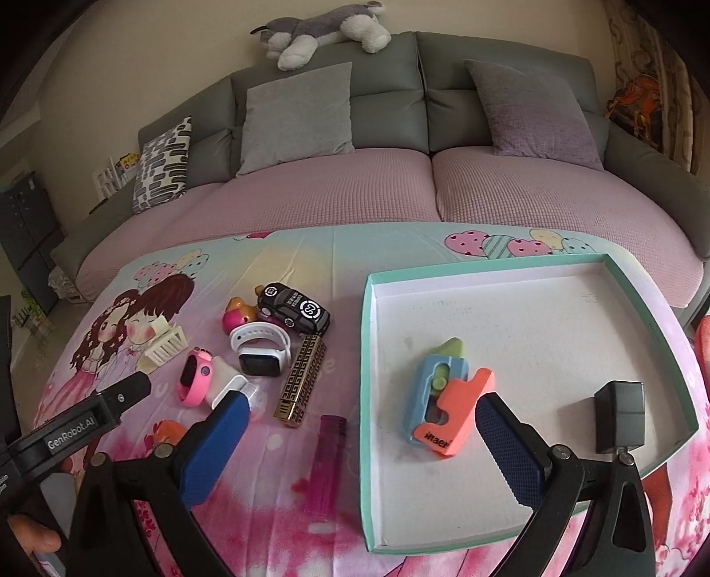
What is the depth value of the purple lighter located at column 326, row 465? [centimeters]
16.9cm
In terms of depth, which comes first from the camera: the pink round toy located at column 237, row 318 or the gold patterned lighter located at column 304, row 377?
the gold patterned lighter
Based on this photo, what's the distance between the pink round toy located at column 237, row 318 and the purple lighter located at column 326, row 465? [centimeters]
16.3cm
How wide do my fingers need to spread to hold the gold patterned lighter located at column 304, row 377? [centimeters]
2.3cm
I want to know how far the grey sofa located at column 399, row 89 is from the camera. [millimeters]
719mm
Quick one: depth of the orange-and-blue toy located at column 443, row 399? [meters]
0.173m
